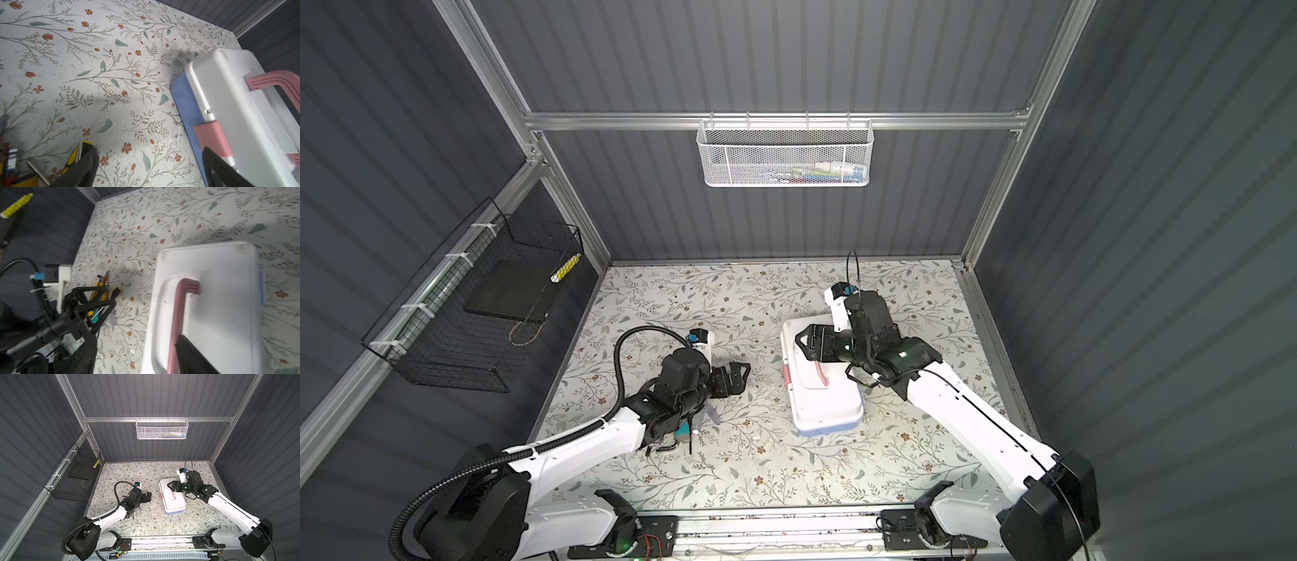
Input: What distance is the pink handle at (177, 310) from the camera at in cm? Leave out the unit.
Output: 14.8
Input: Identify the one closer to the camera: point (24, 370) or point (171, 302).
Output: point (171, 302)
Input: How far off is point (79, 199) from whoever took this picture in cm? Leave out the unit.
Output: 61.5
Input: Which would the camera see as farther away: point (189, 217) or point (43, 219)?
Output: point (43, 219)
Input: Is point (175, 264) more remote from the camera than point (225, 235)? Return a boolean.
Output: false
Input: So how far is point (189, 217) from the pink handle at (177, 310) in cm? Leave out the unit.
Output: 30.9
